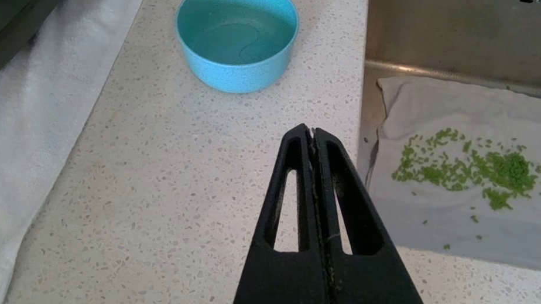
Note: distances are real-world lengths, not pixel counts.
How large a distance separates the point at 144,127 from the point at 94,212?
0.284ft

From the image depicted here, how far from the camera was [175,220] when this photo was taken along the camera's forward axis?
316 millimetres

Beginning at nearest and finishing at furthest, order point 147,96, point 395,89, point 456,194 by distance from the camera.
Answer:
point 147,96, point 456,194, point 395,89

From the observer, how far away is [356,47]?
0.409 metres

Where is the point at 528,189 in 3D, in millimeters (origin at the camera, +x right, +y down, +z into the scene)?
(397, 58, 574)

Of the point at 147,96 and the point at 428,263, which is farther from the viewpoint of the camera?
the point at 147,96

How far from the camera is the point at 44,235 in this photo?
30.7 centimetres

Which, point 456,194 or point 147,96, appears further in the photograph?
point 456,194

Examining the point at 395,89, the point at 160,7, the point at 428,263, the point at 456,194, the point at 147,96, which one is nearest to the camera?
the point at 428,263

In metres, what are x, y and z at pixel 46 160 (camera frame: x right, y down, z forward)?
(-0.194, 0.007, 0.330)

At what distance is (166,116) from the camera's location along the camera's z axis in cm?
36.1

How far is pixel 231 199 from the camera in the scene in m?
0.325

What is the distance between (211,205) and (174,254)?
0.049 metres

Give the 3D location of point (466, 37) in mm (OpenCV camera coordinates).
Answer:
(312, -183, 598)

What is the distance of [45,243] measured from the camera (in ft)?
0.997

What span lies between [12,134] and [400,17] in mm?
536

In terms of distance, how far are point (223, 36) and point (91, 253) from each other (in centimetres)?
24.1

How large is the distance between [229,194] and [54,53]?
23.2 cm

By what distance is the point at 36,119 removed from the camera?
1.135 feet

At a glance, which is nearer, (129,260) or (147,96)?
(129,260)

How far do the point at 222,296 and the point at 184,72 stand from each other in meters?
0.218

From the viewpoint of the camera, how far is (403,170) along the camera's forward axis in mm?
575

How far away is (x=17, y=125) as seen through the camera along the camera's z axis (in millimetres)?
342
